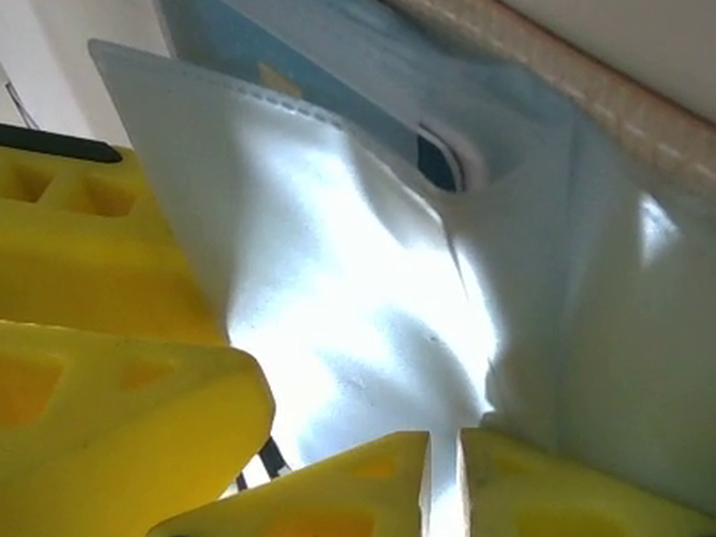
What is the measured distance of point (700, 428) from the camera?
60 millimetres

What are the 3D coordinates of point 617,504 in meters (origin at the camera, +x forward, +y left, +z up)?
(0.069, -0.026, -0.024)

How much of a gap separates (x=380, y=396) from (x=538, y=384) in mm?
35

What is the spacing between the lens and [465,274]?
0.070 metres

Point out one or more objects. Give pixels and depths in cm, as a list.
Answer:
- sleeve leaf (335, 285): 9.1 cm

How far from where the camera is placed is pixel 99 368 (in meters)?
0.084

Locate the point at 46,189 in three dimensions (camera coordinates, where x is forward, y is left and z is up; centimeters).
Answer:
(11.5, 4.9, 1.3)

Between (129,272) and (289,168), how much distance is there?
0.043 m

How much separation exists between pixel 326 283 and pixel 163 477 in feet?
0.097

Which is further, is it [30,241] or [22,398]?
[30,241]

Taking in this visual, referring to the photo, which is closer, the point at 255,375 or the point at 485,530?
the point at 485,530

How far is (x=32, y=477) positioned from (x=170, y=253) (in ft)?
0.143

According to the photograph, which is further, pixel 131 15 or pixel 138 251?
pixel 131 15

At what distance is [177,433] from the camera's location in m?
0.084

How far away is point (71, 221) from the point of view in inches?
4.33

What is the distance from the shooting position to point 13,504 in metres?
0.072

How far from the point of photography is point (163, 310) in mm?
116

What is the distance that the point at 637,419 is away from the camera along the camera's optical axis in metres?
0.065
